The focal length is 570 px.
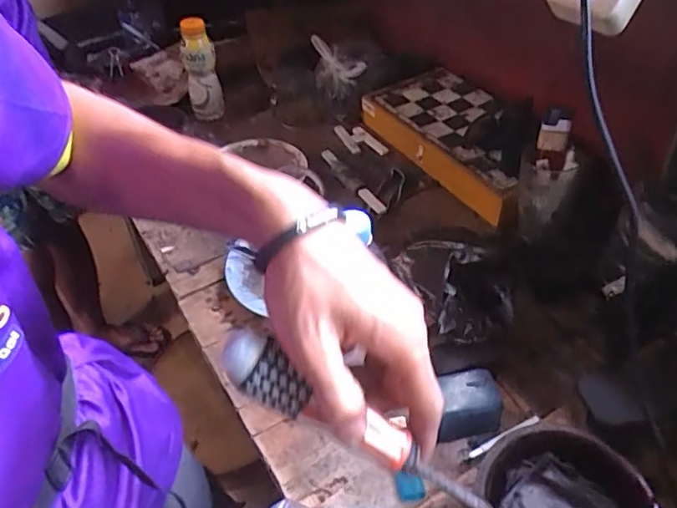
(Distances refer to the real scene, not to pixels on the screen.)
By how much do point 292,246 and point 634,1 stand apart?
293 mm

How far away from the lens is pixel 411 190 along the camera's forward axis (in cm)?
85.7

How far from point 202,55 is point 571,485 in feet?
2.730

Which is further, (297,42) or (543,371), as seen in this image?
(297,42)

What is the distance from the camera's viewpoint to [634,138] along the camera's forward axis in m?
0.878

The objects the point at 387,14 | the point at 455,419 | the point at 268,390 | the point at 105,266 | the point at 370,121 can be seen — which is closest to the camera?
the point at 268,390

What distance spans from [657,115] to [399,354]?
724mm

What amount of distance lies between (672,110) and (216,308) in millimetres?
681

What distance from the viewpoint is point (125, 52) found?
117.6 centimetres

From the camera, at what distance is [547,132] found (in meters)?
0.690

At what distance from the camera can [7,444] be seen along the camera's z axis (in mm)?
320

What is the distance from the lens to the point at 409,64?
105.4 cm

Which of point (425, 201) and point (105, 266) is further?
point (105, 266)

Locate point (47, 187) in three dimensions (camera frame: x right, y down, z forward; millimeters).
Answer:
(-202, -46, 393)

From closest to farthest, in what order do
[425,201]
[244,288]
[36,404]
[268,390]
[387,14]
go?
[268,390] < [36,404] < [244,288] < [425,201] < [387,14]

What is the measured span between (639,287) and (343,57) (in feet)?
1.986

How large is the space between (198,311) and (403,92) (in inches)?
20.56

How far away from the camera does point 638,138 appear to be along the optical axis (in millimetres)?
874

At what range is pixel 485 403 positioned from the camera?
0.544 m

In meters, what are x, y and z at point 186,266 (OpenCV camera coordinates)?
(-0.207, 0.017, 0.772)

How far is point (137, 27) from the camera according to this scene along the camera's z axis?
114.5 centimetres

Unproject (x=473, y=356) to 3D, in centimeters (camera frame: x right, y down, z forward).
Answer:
(14.0, 10.7, 58.9)

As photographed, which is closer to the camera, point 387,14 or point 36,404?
point 36,404
